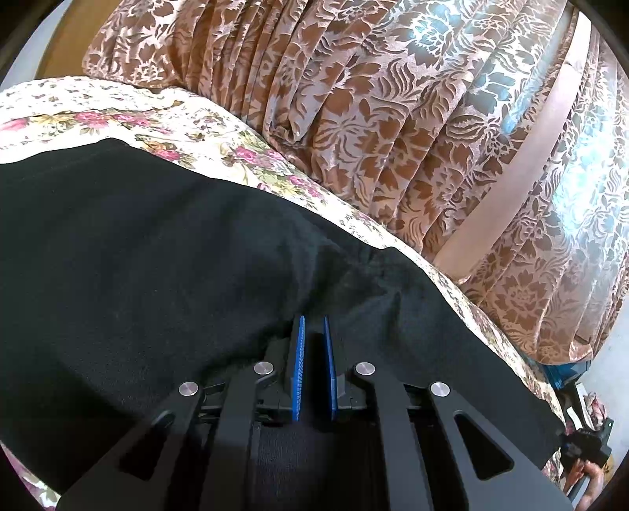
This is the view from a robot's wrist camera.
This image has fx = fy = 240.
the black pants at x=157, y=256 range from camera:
10.5 cm
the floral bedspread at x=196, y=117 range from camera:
35.1 cm
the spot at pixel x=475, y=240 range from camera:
49.6 cm
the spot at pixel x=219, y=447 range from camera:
4.3 cm
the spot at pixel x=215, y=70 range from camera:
36.7 cm
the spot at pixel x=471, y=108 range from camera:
36.3 cm
